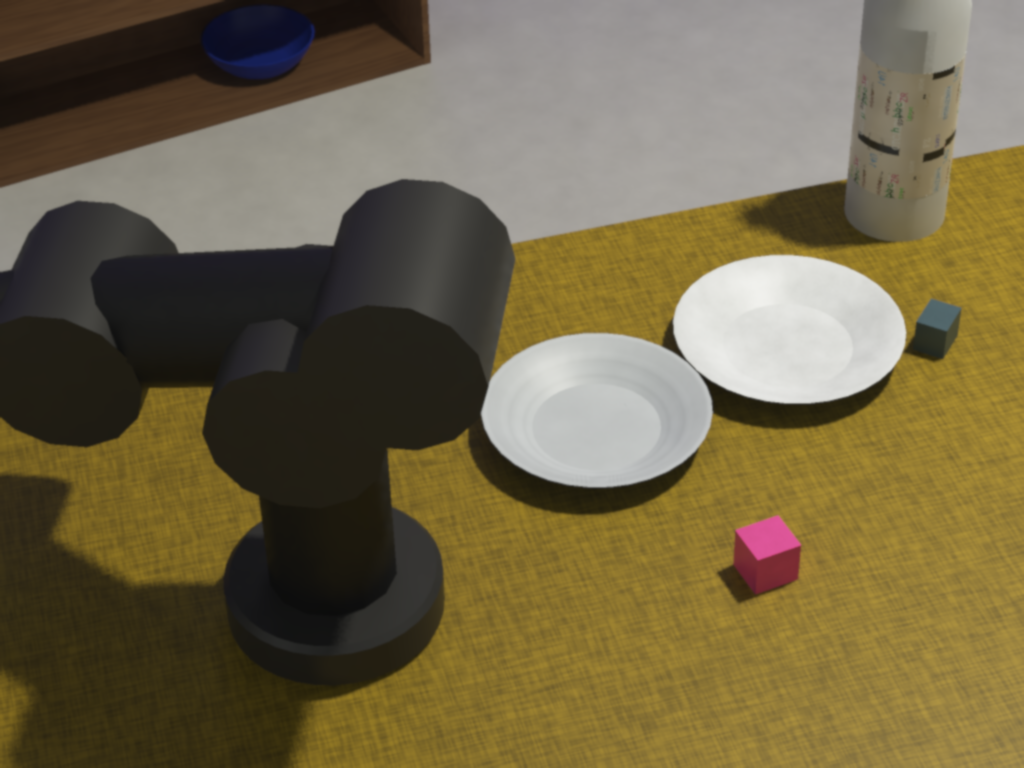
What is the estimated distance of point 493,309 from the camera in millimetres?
1271

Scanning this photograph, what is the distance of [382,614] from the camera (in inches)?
55.51

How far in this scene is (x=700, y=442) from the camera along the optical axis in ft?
5.05

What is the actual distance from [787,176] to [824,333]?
119.6cm

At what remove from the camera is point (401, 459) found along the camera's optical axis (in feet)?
5.13

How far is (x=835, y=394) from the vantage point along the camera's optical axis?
157.7 cm

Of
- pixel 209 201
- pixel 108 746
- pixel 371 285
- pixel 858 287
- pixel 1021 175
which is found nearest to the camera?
pixel 371 285

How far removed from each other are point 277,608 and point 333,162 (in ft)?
4.94

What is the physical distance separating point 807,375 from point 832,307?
0.247 ft

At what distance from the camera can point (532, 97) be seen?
2.96m

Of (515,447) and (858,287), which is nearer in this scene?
(515,447)

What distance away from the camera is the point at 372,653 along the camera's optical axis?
55.03 inches

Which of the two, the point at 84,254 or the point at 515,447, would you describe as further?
the point at 515,447

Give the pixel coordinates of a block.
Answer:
(767, 554)

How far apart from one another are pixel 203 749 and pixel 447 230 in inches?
13.90

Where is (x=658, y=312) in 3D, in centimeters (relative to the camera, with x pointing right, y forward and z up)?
(10.6, 167.8, 5.2)

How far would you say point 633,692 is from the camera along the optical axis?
55.31 inches

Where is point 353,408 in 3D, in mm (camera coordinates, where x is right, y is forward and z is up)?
(-87, 1270, -13)
